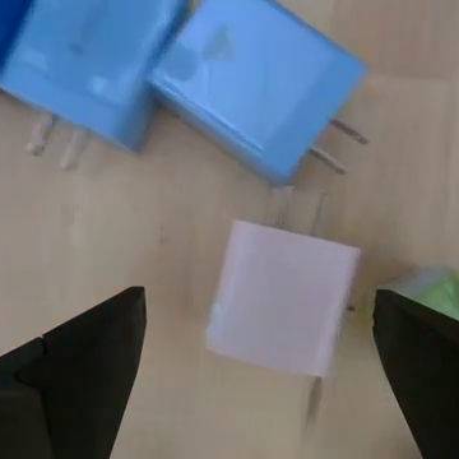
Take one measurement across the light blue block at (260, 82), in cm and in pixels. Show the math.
Physical size ≈ 5.5 cm
Endpoints: (184, 27), (324, 128)
Size in the image = √((324 − 184)² + (128 − 27)²) = 173 px
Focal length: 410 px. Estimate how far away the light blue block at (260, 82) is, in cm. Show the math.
Distance from the camera = focal length × physical size / size in the image = 410 × 5.5 / 173 = 13.0 cm
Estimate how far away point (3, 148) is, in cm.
16.1
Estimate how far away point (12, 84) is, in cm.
13.5
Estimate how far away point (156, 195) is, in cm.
16.1
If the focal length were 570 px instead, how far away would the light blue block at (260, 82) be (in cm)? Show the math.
Distance from the camera = focal length × physical size / size in the image = 570 × 5.5 / 173 = 18.1 cm
